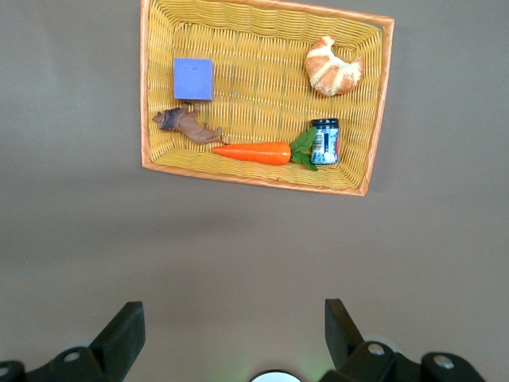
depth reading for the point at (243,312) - 653 mm
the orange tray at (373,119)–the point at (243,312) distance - 461 mm
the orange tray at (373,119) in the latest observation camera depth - 519 mm
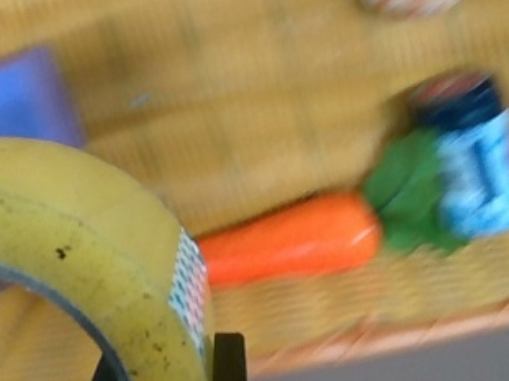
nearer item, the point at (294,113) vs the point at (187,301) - the point at (187,301)
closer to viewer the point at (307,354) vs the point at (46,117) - the point at (46,117)
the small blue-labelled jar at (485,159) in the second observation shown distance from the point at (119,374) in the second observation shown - 255 mm
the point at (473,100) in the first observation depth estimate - 559 mm
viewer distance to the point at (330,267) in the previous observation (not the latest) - 632 mm
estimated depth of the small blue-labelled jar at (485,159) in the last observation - 330 mm
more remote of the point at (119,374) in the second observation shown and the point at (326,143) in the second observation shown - the point at (326,143) in the second observation shown
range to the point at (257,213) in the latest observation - 387 mm
